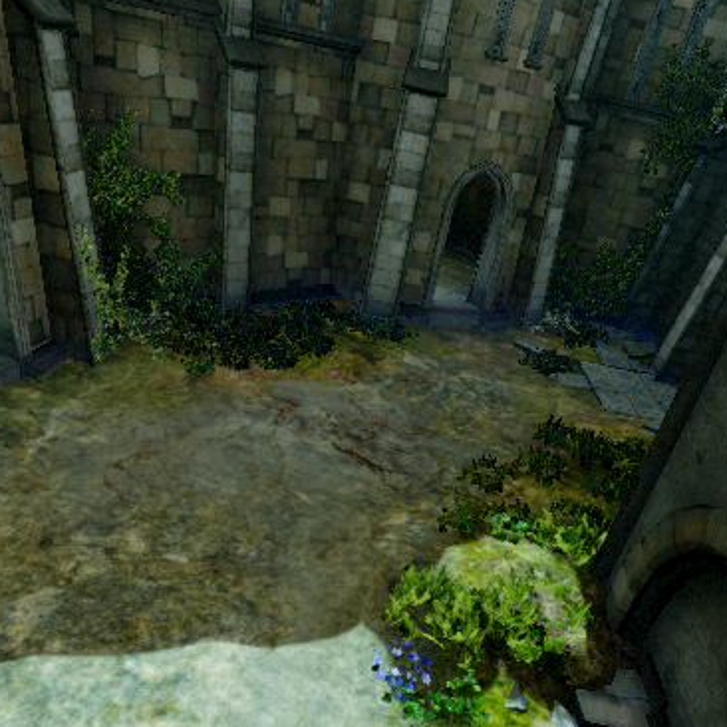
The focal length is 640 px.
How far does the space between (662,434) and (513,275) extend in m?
11.3

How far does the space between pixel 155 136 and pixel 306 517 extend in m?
8.48

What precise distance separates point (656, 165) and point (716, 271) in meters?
4.44

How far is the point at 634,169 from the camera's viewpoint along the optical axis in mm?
18169

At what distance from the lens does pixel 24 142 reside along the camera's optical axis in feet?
34.0

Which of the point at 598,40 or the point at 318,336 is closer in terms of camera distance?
the point at 318,336

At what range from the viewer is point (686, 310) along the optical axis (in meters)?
15.7

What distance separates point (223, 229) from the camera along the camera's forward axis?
46.3ft

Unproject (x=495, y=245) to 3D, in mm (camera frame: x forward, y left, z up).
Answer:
(17327, -3541, 3059)

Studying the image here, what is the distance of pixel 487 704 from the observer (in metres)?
6.31

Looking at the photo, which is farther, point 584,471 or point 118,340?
point 118,340

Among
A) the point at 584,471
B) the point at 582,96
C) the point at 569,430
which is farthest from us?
the point at 582,96

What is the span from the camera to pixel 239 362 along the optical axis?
12314 mm

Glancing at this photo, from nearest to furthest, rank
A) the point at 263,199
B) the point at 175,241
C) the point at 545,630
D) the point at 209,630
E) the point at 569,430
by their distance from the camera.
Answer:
1. the point at 209,630
2. the point at 545,630
3. the point at 569,430
4. the point at 175,241
5. the point at 263,199

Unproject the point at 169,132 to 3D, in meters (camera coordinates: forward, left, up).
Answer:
(13.19, 3.82, 4.49)

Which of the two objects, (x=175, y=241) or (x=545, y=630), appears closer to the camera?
(x=545, y=630)

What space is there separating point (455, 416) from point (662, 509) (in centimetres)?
546

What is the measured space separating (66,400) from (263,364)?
143 inches

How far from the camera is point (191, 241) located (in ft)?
46.7

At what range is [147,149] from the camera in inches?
512

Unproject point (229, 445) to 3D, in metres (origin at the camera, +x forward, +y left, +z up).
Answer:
(10.01, 2.12, -1.35)

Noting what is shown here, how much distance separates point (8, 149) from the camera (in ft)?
33.2

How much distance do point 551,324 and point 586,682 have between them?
41.1 feet
